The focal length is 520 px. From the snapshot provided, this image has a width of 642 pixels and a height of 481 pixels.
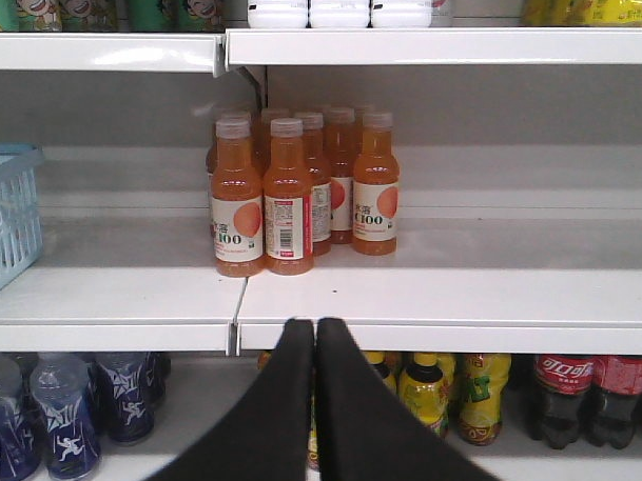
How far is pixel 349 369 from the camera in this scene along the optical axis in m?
0.092

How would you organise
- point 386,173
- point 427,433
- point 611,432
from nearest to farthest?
point 427,433, point 386,173, point 611,432

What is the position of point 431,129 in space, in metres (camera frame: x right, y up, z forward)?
(0.177, 0.178, 0.839)

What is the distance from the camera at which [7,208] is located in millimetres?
619

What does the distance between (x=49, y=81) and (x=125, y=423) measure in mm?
539

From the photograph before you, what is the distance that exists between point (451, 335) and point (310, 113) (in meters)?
0.337

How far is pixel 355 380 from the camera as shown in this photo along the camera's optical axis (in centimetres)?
8.9

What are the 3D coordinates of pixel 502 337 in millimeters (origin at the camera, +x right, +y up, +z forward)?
(195, -104, 570)

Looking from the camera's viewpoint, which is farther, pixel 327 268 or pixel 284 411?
pixel 327 268

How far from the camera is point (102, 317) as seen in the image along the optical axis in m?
0.575

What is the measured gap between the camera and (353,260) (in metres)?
0.720

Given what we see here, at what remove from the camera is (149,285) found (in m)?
0.646

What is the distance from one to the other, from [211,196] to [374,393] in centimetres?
58.5

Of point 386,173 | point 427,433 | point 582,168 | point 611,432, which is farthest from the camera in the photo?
point 582,168

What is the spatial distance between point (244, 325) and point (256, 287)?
8.1cm

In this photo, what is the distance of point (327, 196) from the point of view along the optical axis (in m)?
0.710

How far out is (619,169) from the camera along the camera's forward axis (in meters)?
0.855

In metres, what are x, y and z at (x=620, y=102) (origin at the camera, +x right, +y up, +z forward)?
(0.463, 0.215, 0.816)

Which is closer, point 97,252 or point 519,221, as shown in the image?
point 97,252

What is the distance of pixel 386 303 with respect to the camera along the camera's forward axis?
610 mm

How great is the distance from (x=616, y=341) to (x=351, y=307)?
0.285m

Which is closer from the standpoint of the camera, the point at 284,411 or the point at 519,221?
the point at 284,411

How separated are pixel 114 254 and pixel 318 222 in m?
0.294
